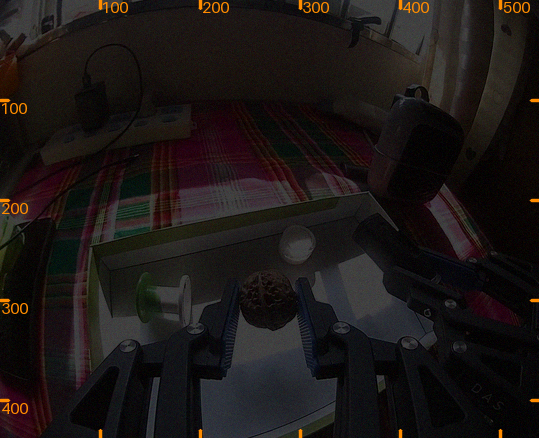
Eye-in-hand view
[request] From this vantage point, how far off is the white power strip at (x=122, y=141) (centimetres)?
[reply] 25.1
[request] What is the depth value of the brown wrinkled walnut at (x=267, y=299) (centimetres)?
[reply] 10.2
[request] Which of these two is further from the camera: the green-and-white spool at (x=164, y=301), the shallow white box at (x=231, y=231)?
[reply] shallow white box
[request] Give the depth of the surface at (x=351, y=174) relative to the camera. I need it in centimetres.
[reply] 27.8
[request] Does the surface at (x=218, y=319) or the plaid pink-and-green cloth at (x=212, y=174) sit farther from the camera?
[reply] plaid pink-and-green cloth at (x=212, y=174)
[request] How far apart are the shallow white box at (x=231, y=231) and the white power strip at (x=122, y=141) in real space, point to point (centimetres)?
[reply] 22.1
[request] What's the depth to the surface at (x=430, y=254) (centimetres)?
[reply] 12.3
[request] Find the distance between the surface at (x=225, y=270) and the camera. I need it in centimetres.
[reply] 16.6
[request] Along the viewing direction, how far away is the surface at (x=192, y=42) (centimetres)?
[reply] 28.9
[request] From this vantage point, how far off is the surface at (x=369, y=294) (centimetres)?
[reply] 17.2
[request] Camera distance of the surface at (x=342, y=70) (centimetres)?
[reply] 40.4
